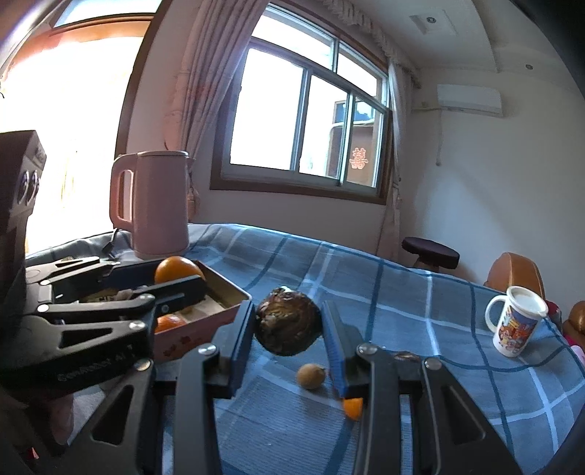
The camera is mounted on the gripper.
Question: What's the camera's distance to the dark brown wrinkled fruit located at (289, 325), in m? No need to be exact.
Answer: 0.11 metres.

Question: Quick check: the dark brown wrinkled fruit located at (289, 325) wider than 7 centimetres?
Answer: No.

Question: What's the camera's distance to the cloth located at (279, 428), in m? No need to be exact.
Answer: 0.14 metres.

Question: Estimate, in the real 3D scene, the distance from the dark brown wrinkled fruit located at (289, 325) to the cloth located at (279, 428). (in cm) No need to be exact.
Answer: 11 centimetres.

